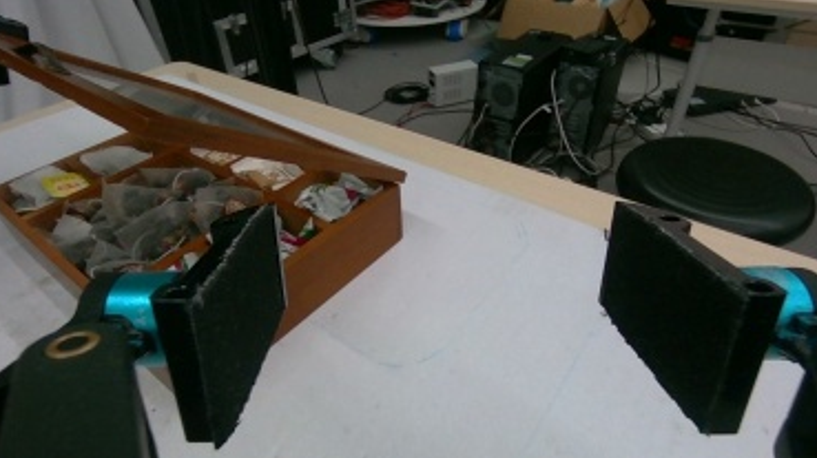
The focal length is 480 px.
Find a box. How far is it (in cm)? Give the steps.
Location: (576, 18)
Opposite edges: (503, 18), (649, 18)
Span in pixels = 649 - 503 = 146 px
Actual span ≈ 70.8 cm
Depth = focal length · actual span / span in pixels = 480 · 70.8 / 146 = 232.8 cm
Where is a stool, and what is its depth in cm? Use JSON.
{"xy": [707, 178], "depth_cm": 83.6}
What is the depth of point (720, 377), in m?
0.076
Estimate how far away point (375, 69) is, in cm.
247.4
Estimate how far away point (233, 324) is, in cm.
8.5
